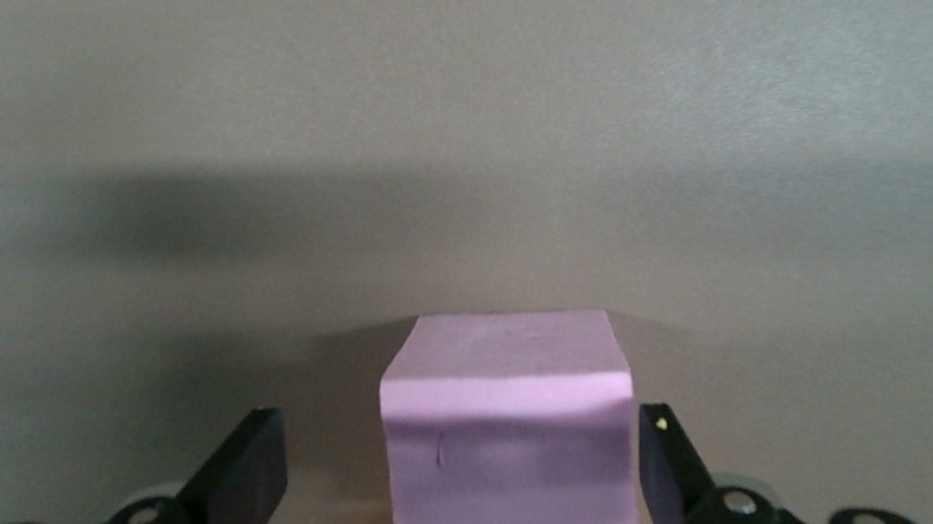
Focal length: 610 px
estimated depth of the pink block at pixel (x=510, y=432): 145 mm.
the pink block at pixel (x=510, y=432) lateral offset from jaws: 13 mm right.
